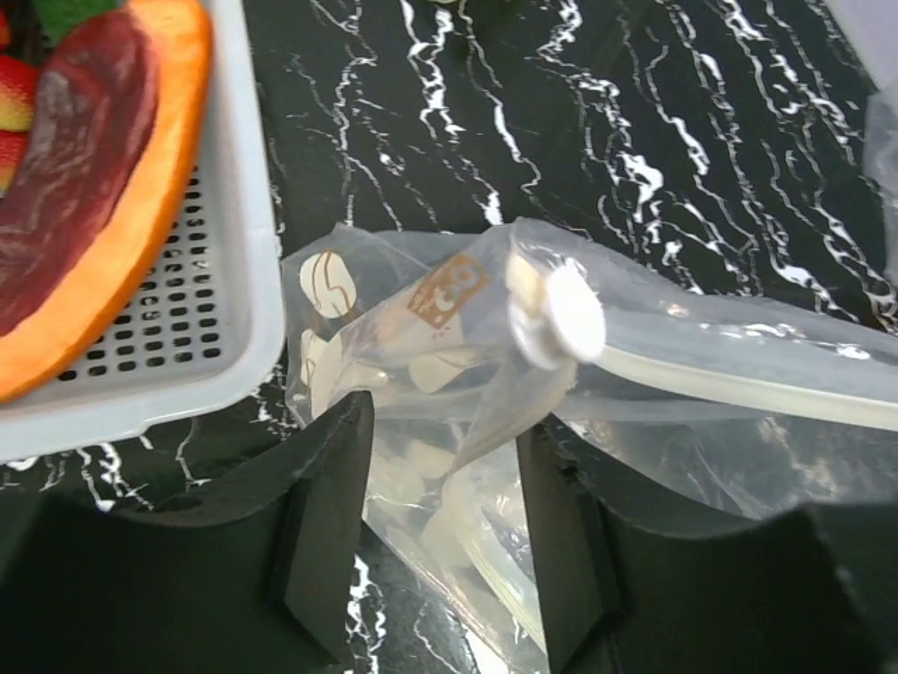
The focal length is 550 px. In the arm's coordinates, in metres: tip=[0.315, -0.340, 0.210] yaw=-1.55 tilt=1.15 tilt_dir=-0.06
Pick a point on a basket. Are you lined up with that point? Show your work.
Basket: at (194, 343)
Going straight down, the gripper lands at: (389, 458)
Error right in the image ~ -0.121 m
Error up in the image ~ 0.066 m
Image right, in the arm's axes = (cos(yaw), sin(yaw)) = (cos(-1.55), sin(-1.55)) = (0.021, -1.000)
Image up, in the arm's axes = (-sin(yaw), cos(yaw)) = (1.000, 0.021)
Move = error right * image right + error up * image up = -0.121 * (0.021, -1.000) + 0.066 * (1.000, 0.021) = (0.063, 0.122) m
Target = tip + move = (0.315, -0.340) + (0.063, 0.122) = (0.378, -0.218) m
Length of the move = sqrt(0.063**2 + 0.122**2) = 0.137 m
Lined up (within 0.02 m)? 0.137 >= 0.02, so no
